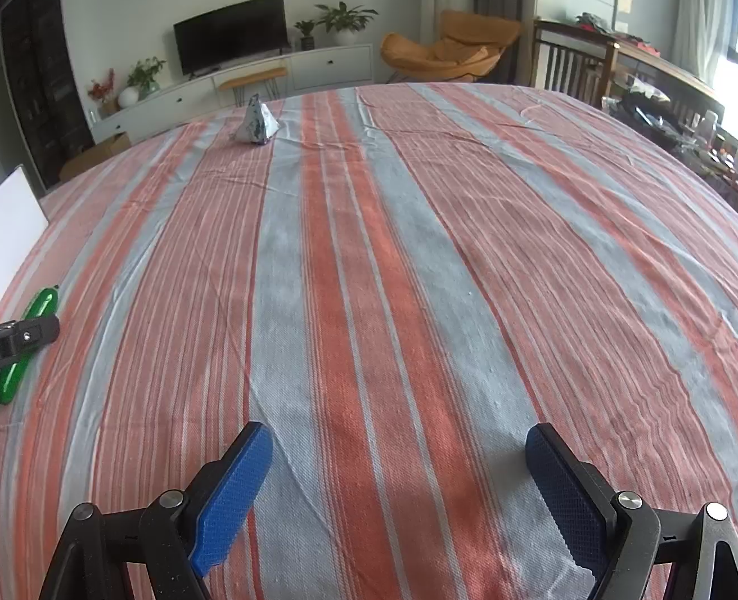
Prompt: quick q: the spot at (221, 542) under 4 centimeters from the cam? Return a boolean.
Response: False

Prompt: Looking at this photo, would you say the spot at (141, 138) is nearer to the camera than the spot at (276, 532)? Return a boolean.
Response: False

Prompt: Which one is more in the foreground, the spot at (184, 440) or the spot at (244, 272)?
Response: The spot at (184, 440)

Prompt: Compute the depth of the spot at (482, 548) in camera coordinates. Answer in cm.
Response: About 8.2 centimeters

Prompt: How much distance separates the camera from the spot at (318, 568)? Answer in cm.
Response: About 8.2 centimeters

